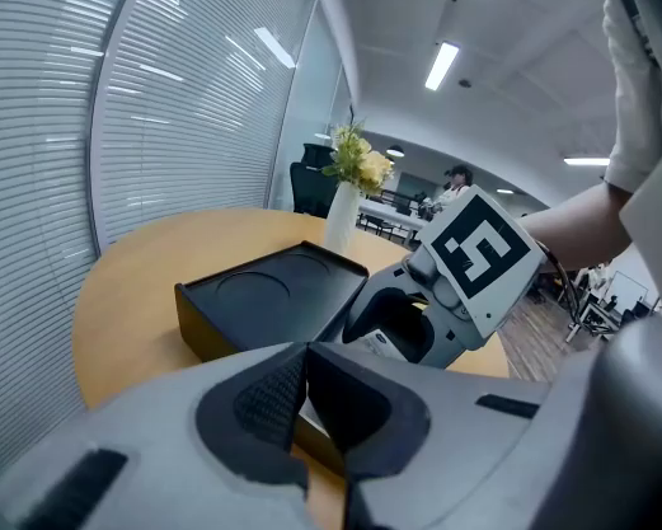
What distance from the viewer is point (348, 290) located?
27.7 cm

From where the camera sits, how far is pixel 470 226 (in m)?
0.130

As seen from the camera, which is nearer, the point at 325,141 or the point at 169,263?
the point at 169,263

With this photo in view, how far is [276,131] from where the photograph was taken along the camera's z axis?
3.575 ft

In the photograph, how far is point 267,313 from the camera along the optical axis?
0.188 meters

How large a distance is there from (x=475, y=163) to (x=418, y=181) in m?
1.660

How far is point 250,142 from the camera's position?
2.939 ft

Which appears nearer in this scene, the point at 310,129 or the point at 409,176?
the point at 310,129

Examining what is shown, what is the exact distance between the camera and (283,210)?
169.6cm

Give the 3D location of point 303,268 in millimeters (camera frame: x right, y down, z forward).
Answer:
(-42, 6, 288)

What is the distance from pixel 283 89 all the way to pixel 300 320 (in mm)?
1437

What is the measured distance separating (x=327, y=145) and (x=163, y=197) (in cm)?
228.9

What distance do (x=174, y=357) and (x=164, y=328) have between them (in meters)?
0.048

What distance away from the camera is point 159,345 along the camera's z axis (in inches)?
6.32

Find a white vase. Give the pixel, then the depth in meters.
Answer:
(342, 216), 0.448 meters

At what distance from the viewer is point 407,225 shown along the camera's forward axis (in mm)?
1903

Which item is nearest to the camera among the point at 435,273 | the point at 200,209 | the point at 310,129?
the point at 435,273

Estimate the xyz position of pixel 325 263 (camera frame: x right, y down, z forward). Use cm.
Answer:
(-0.8, -0.2, 32.8)
